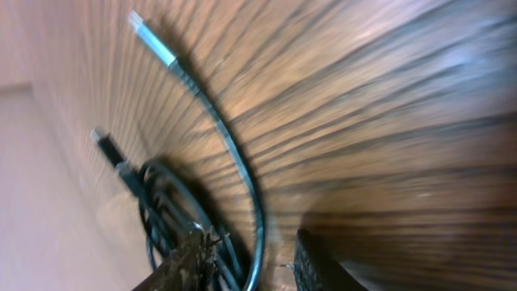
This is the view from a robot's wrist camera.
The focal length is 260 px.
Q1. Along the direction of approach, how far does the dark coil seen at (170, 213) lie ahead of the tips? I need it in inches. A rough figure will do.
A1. 3 inches or so.

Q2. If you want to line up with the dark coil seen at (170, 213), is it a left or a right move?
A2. Left, no doubt.

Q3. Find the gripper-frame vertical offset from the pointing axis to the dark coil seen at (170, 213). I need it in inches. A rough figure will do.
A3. Move the gripper 2 inches down.

